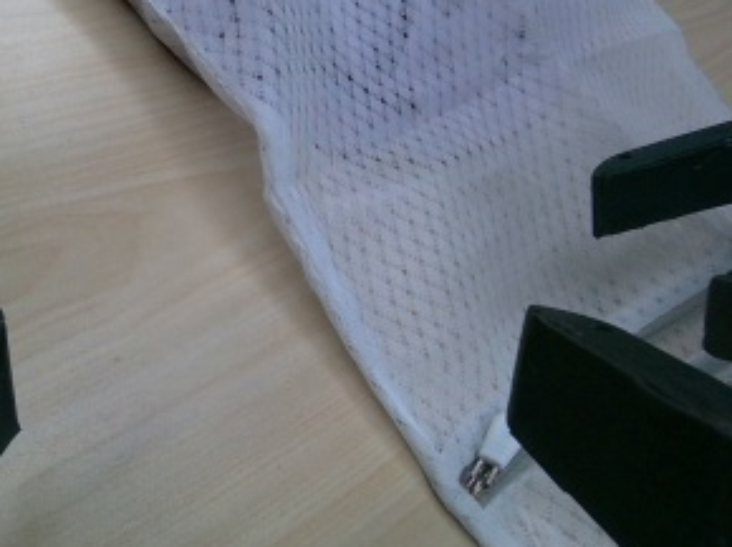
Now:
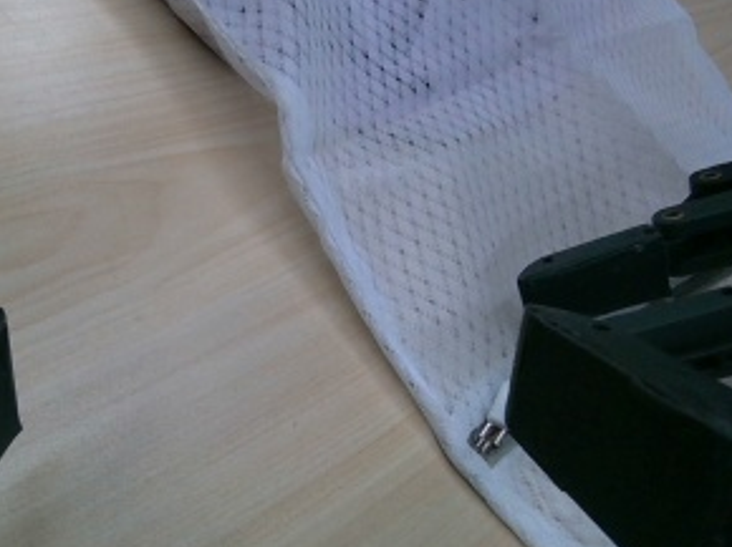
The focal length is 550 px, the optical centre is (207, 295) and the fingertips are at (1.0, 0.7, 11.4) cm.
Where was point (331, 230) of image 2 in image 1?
[315, 261]
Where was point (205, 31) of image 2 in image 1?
[185, 54]
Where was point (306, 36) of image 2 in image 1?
[287, 61]
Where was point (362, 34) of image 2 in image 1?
[345, 55]
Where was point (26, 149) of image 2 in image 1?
[0, 183]
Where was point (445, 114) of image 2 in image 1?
[432, 137]
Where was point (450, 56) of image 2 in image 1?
[436, 76]
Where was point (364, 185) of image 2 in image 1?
[349, 212]
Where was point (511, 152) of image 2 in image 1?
[500, 174]
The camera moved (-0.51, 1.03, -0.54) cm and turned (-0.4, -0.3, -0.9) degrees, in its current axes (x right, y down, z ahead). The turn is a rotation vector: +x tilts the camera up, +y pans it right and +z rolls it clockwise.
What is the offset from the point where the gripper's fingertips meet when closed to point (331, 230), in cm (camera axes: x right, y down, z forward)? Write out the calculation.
Match in image 1: (315, 261)
Lens distortion: small
Without the rotation = (315, 261) rotated by (0.4, 0.3, 0.9) degrees = (319, 259)
Parallax in y = 259 - 230 = 29 px
Pixels from centre = 259 - 295 = -36 px
Depth = (focal length * move down - pixels from centre * move ahead) / parallax = (550 * 1.03 - (-36) * (-0.54)) / 29 = (566.5 - 19.44) / 29 = 547.06 / 29 = 18.9 cm
Right of the camera = (x - centre x) * depth / focal length = (331 - 207) * 18.9 / 550 = 4.3 cm
Down from the camera = (y - centre y) * depth / focal length = (230 - 295) * 18.9 / 550 = -2.2 cm
Offset = (right, down, depth) - fingertips = (4.3, -2.2, 18.9) - (1.0, 0.7, 11.4) = (3.3, -2.9, 7.5) cm
Between the fingers? no
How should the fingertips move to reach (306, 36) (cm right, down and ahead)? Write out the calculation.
Match in image 1: (287, 61)
Lens distortion: small
Without the rotation = (287, 61) rotated by (0.4, 0.3, 0.9) degrees = (294, 58)
Parallax in y = 58 - 36 = 22 px
Pixels from centre = 58 - 295 = -237 px
Depth = (focal length * move down - pixels from centre * move ahead) / parallax = (550 * 1.03 - (-237) * (-0.54)) / 22 = (566.5 - 127.98) / 22 = 438.52 / 22 = 19.9 cm
Right of the camera = (x - centre x) * depth / focal length = (306 - 207) * 19.9 / 550 = 3.6 cm
Down from the camera = (y - centre y) * depth / focal length = (36 - 295) * 19.9 / 550 = -9.4 cm
Offset = (right, down, depth) - fingertips = (3.6, -9.4, 19.9) - (1.0, 0.7, 11.4) = (2.6, -10.1, 8.5) cm
Between the fingers? no
